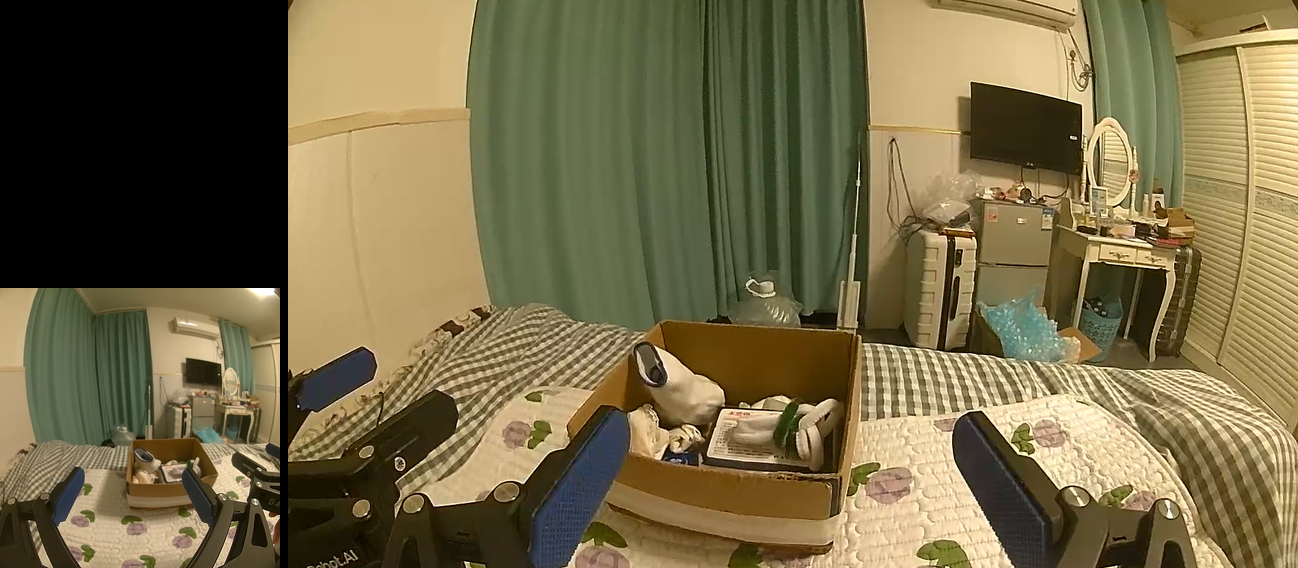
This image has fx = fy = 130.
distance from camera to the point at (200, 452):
36 cm
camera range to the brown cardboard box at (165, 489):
25 cm
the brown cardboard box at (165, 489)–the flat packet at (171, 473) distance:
9 cm
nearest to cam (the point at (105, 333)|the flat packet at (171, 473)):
The flat packet at (171, 473)
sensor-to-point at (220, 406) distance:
191 cm
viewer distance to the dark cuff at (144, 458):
34 cm
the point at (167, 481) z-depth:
32 cm
